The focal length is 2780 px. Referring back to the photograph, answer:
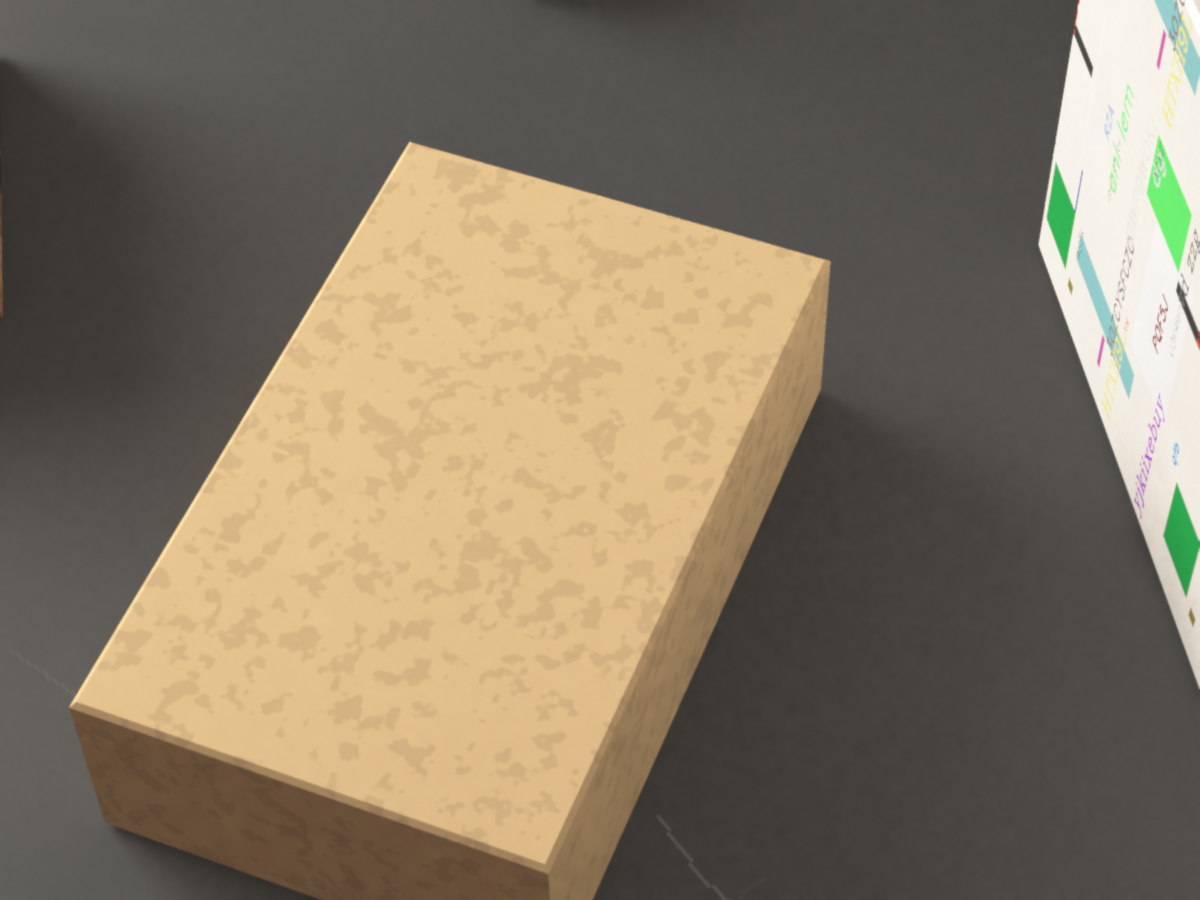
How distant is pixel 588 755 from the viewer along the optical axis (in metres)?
0.375

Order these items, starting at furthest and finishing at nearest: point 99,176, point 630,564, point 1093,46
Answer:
point 99,176 > point 1093,46 > point 630,564

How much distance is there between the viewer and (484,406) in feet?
1.351

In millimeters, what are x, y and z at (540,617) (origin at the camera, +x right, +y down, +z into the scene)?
(-8, 23, 389)

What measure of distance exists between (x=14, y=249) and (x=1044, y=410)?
0.177 meters

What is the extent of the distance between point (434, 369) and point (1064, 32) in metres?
0.154

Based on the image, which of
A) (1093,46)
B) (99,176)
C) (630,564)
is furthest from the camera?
(99,176)

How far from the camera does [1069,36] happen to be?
0.504m

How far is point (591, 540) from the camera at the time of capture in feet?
1.301

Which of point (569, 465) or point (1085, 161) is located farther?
point (1085, 161)

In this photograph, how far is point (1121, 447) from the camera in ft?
1.445

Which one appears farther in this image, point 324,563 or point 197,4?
point 197,4

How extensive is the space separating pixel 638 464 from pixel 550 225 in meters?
0.049

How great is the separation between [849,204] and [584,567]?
11.4cm

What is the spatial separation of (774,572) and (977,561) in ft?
0.104

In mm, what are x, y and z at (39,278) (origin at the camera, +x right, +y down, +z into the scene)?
(-95, -29, 472)

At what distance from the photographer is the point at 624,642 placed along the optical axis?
1.266ft

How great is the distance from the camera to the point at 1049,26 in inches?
19.91

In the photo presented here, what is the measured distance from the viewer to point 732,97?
49.6 cm

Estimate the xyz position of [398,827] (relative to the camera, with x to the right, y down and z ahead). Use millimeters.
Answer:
(-27, 50, 371)

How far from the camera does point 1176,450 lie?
41.2 centimetres

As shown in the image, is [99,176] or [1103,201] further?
[99,176]

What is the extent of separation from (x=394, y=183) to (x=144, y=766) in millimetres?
106
